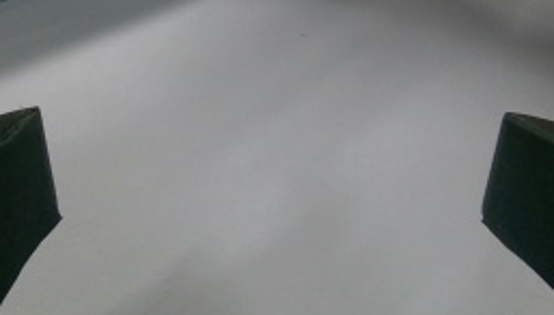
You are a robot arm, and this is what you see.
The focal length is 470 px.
In the actual world, point (31, 35) is how far from point (382, 221)?
1) 0.16 m
2) 0.28 m
1
In the actual world, point (203, 199) is how far from point (216, 244)?
1) 0.06 m
2) 0.02 m
3) 0.03 m
4) 0.12 m
2
In the actual world, point (298, 288) is how far from point (210, 89)?
1) 0.20 m
2) 0.09 m
3) 0.13 m
4) 0.06 m
2
depth from camera for point (298, 288)
1) 0.05 m
2) 0.15 m
3) 0.03 m
4) 0.09 m
2
How much distance separates the camera from point (216, 244)?
1) 0.02 m
2) 0.04 m
3) 0.15 m
4) 0.08 m
3
From the camera, how far is point (382, 221)?
1) 0.09 m
2) 0.17 m
3) 0.05 m
2
From where the camera sits, does point (210, 89) lie nearer than point (203, 199)?
1) Yes
2) No
2
Tell me the distance from the viewpoint to point (203, 57).
1) 0.35 m
2) 0.20 m
3) 0.12 m
2
